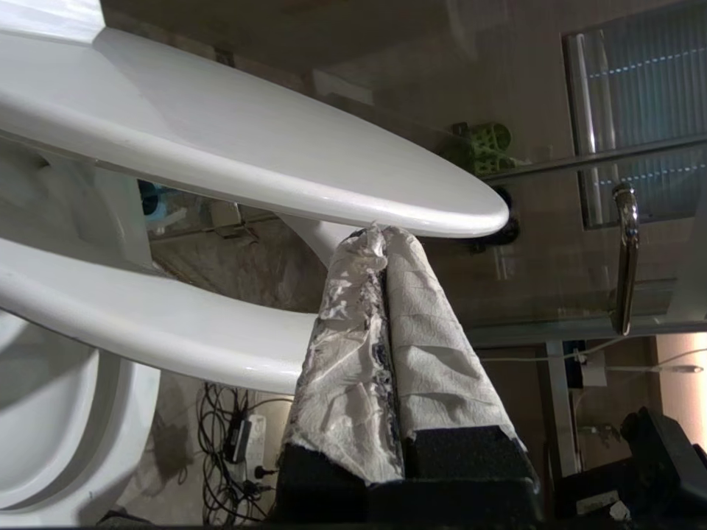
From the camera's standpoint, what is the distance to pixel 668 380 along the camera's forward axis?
1482mm

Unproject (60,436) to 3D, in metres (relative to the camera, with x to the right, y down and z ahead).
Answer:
(-0.323, 0.190, 0.511)

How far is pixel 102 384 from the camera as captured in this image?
0.548 meters

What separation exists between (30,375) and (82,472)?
139mm

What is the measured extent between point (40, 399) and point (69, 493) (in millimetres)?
122

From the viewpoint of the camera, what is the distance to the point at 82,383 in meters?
0.550

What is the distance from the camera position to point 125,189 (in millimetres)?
582

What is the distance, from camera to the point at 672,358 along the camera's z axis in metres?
1.466

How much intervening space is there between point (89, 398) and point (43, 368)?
2.62 inches

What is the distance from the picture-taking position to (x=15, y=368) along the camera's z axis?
53.4cm

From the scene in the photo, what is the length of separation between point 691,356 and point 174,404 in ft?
4.818

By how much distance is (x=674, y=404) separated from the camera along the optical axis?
149.1cm

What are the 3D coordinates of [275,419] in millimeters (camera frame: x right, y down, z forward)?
(-228, 448, 1381)

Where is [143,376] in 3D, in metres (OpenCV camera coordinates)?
(-0.248, 0.132, 0.557)

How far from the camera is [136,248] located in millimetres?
588

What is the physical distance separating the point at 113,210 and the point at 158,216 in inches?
15.21

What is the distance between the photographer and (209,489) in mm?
1192

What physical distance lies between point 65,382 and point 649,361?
157.1 centimetres
